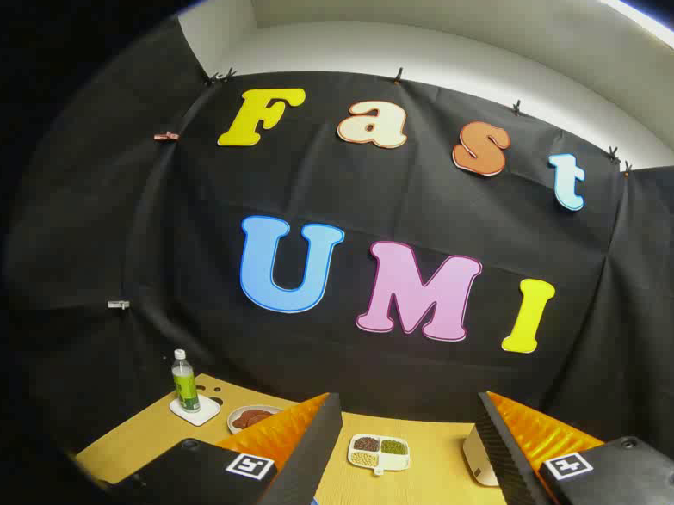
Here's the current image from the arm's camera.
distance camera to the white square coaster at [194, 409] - 0.622 m
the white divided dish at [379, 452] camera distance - 0.536 m
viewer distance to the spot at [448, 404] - 0.762 m
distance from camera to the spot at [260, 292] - 0.852 m
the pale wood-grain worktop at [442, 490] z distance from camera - 0.371 m
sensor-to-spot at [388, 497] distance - 0.367 m
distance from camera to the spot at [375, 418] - 0.748 m
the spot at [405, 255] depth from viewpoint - 0.783 m
